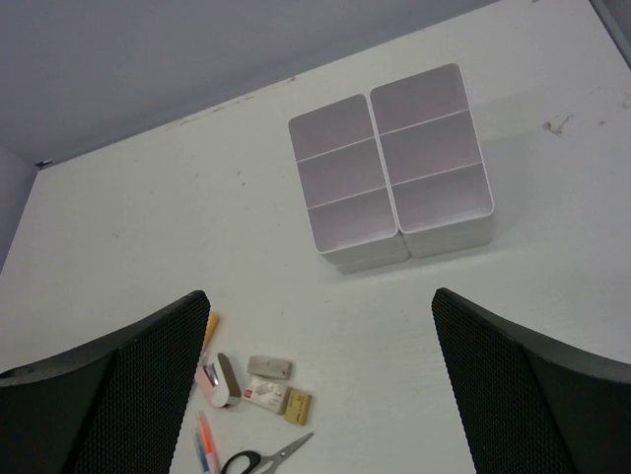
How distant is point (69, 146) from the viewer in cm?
86.8

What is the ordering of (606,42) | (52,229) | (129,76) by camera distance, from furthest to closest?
1. (52,229)
2. (129,76)
3. (606,42)

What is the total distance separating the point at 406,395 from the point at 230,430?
0.213 meters

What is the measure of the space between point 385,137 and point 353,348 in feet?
0.770

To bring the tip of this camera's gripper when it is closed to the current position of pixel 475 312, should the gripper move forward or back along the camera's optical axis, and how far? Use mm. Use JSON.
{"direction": "back", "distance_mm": 35}

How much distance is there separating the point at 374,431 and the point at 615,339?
245 mm

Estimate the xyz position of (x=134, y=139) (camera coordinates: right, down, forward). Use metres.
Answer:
(-0.388, -0.212, 0.791)

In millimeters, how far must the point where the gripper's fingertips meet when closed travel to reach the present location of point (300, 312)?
344

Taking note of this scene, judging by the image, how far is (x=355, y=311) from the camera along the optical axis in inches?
18.09

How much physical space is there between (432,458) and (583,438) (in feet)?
1.160

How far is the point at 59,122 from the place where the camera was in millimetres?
806

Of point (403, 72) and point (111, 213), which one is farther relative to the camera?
point (111, 213)

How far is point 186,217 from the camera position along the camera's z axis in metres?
0.636

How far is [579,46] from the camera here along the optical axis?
0.497 meters

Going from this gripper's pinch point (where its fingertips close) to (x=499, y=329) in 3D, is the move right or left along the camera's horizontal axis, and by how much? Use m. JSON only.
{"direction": "right", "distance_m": 0.047}

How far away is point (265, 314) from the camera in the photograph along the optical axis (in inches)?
19.83

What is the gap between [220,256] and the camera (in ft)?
1.882

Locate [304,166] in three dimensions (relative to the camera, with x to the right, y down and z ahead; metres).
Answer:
(-0.022, -0.087, 0.441)

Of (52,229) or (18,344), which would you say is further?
(52,229)

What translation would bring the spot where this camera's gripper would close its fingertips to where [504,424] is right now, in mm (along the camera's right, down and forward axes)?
(45, 26, -57)

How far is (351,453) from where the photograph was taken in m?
0.396

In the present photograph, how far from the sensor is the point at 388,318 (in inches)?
17.36

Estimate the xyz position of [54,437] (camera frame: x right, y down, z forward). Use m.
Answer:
(-0.045, 0.033, 0.065)

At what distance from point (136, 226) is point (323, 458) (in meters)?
0.495

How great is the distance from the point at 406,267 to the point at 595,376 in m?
0.396

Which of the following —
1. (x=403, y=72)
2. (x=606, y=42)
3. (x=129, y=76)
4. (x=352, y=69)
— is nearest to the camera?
(x=606, y=42)
